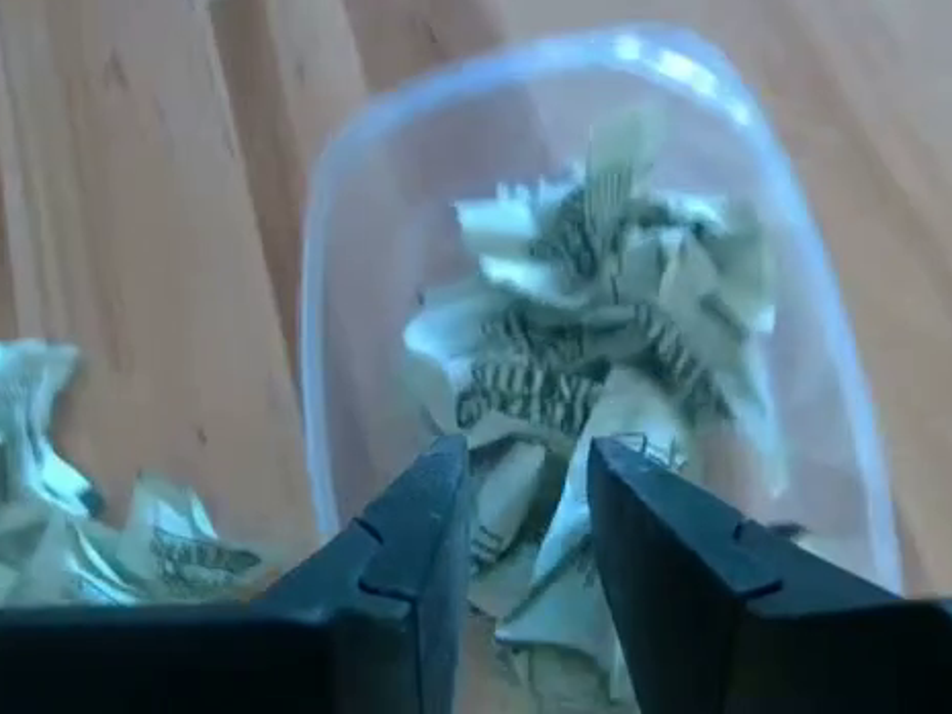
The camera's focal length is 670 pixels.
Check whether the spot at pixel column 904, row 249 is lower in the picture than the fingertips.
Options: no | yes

no

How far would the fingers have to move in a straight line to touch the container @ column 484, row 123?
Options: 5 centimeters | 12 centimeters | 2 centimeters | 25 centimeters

12 centimeters

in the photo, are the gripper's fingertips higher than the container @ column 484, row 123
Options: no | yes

no

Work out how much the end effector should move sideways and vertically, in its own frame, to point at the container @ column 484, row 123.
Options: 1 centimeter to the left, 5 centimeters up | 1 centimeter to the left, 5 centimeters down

1 centimeter to the left, 5 centimeters up

